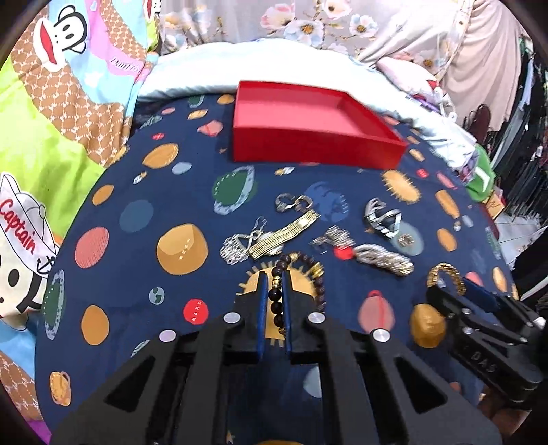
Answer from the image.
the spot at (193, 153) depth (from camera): 0.257 m.
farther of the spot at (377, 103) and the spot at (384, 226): The spot at (377, 103).
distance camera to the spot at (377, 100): 0.456 m.
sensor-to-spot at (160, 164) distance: 0.237 m.
